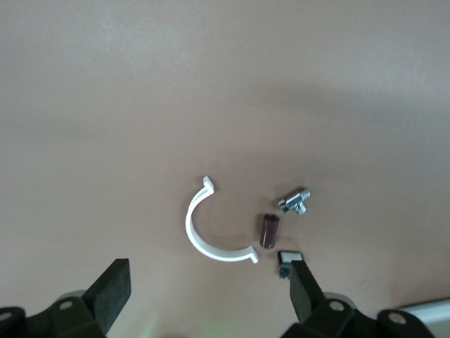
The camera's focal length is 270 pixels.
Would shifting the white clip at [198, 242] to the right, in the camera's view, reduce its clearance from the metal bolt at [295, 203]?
Yes
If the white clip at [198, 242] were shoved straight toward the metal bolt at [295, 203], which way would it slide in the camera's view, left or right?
Right
